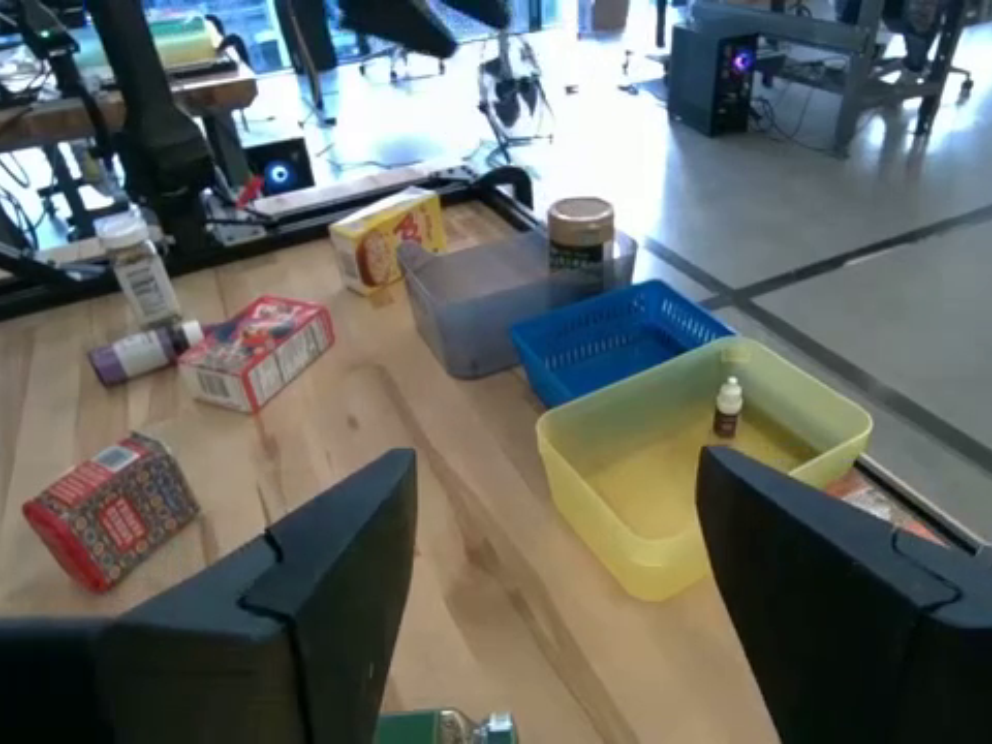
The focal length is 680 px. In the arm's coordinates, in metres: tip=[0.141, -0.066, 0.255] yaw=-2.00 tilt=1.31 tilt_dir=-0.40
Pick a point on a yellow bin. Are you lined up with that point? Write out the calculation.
Yellow bin: at (625, 437)
Going straight down, the gripper lands: below the picture
Offset right in the picture ≈ 0.048 m
Offset up in the picture ≈ 0.290 m
Picture right, in the arm's axes = (cos(yaw), sin(yaw)) = (cos(-2.00), sin(-2.00)) = (-0.416, -0.909)
Picture up, in the arm's axes = (-sin(yaw), cos(yaw)) = (0.909, -0.416)
Move = offset right * picture right + offset up * picture up = 0.048 * (-0.416, -0.909) + 0.290 * (0.909, -0.416) = (0.244, -0.164) m
Target = tip + move = (0.141, -0.066) + (0.244, -0.164) = (0.385, -0.230) m
Distance to move = sqrt(0.244^2 + (-0.164)^2) = 0.294 m
Lined up (within 0.02 m)? 0.294 >= 0.02, so no
